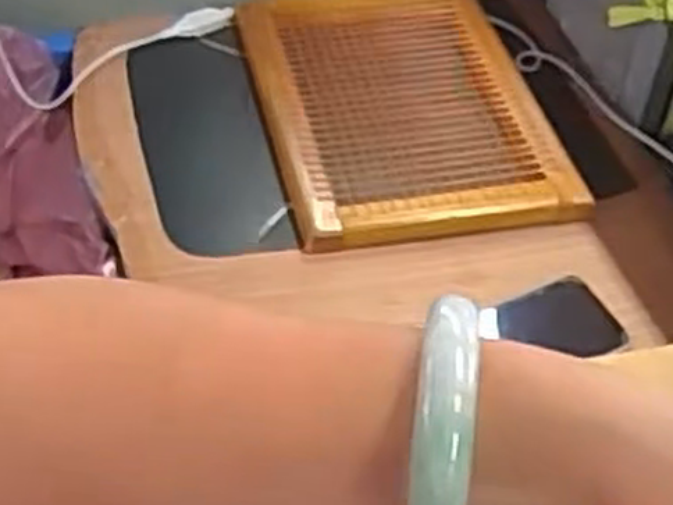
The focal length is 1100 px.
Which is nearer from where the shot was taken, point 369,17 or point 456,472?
point 456,472

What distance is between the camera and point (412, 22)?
3.395 ft

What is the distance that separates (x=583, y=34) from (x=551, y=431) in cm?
88.1

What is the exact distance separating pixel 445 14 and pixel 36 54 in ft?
1.265

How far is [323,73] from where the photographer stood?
988 mm

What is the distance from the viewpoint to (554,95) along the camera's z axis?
1019 mm

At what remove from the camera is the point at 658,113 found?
3.199 feet

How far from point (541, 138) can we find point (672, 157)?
0.118 meters

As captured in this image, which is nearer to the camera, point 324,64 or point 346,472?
point 346,472

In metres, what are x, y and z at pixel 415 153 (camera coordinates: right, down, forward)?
(0.067, -0.084, 0.940)

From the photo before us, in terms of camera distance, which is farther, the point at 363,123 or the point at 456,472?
the point at 363,123

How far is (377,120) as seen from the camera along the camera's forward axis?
96.4 cm

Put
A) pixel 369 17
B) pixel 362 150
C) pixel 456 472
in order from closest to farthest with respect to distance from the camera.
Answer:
1. pixel 456 472
2. pixel 362 150
3. pixel 369 17

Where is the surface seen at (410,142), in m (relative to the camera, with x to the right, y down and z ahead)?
(0.064, -0.095, 0.948)

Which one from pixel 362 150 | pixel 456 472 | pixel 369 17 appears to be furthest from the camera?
pixel 369 17

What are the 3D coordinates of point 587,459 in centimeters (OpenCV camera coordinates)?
(6.1, 5.1, 27.4)

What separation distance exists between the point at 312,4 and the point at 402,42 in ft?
0.343

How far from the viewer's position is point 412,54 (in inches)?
39.54

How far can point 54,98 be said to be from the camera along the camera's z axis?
100.1 cm

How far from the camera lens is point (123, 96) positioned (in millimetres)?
987

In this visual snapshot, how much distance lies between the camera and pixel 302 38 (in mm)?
1023

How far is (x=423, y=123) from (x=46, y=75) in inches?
13.91
